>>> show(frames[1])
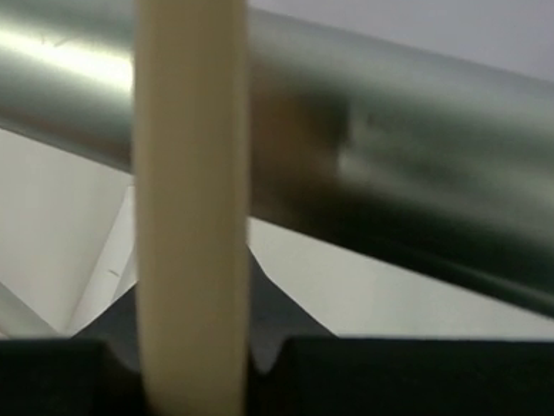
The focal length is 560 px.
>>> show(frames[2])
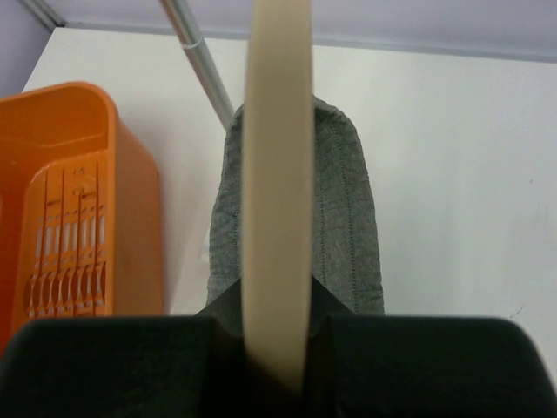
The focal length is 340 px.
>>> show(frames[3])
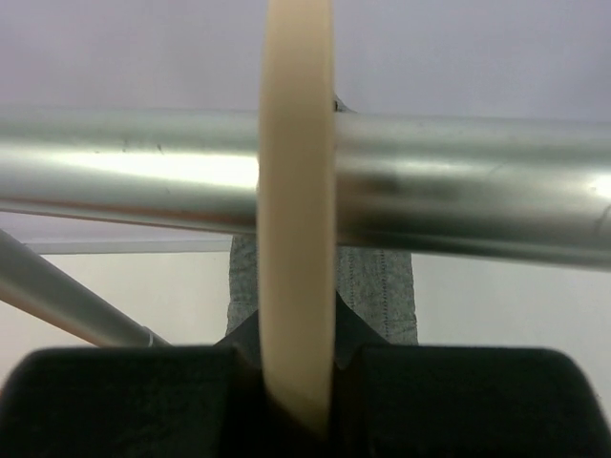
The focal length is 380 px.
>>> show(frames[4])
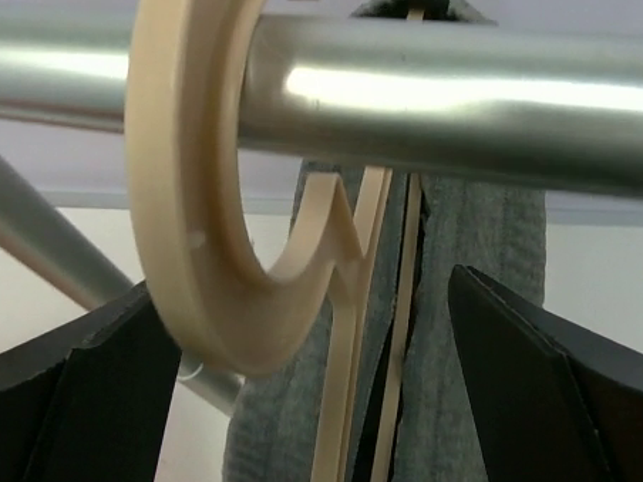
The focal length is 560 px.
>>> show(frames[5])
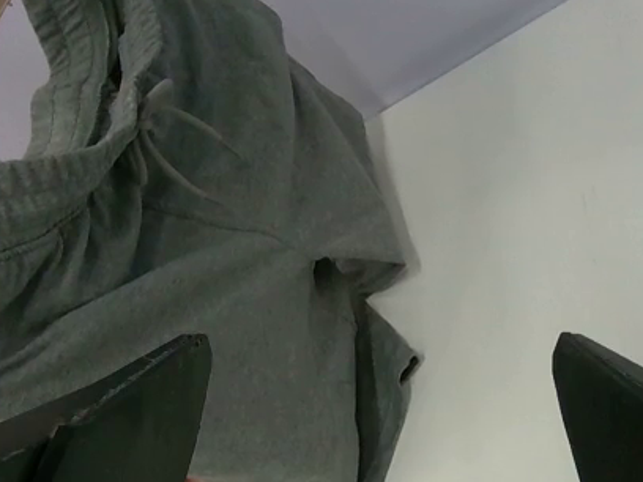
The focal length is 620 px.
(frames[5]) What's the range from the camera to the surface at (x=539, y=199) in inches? approx. 21 inches
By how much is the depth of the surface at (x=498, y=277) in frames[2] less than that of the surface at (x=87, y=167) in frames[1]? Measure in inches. 6 inches
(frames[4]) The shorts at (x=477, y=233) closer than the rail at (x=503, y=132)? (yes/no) no
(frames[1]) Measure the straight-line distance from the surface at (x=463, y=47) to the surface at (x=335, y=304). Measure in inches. approx. 10 inches
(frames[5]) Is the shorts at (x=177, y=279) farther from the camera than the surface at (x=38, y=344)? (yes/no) yes
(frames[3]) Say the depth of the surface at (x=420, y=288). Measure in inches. approx. 22 inches
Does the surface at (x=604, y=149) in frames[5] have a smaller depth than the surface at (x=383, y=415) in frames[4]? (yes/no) no
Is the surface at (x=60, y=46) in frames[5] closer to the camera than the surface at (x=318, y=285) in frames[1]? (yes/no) yes
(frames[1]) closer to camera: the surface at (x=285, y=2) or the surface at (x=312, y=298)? the surface at (x=285, y=2)
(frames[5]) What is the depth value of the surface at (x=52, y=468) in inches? approx. 3 inches
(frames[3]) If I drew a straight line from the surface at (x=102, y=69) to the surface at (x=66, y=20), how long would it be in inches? approx. 2 inches
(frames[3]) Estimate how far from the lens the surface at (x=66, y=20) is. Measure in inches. approx. 13 inches
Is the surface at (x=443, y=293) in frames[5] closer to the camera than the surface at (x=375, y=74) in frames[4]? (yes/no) no
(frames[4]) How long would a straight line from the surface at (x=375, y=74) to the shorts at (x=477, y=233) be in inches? approx. 7 inches
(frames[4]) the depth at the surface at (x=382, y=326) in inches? approx. 10 inches
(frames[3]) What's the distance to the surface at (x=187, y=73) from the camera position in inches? approx. 14 inches
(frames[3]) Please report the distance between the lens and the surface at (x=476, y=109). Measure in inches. approx. 15 inches
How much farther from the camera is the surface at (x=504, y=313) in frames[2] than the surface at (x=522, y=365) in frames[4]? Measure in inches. 13 inches
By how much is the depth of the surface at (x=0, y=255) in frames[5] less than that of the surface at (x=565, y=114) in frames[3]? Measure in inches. 3 inches
